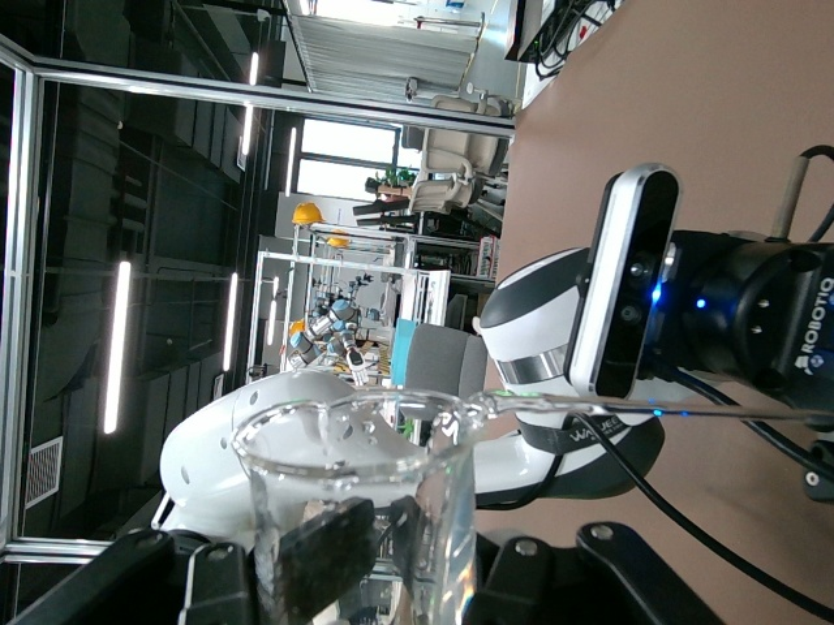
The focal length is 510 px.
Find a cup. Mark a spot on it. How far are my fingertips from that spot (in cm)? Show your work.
Where the fingertips would meet: pixel (386, 497), depth ≈ 16.4 cm
Cup: pixel (366, 511), depth ≈ 10.0 cm
Ahead = object depth - fingertip depth = 10.0 - 16.4 = -6.4 cm
Right of the fingertips ≈ 0.0 cm
Down from the fingertips ≈ -2.1 cm
Straight-line distance = √(ahead² + right² + down²) = √((-6.4)² + 0.0² + (-2.1)²) = 6.7 cm
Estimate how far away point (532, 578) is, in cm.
10.0
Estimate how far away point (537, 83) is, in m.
1.113
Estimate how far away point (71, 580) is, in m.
0.093
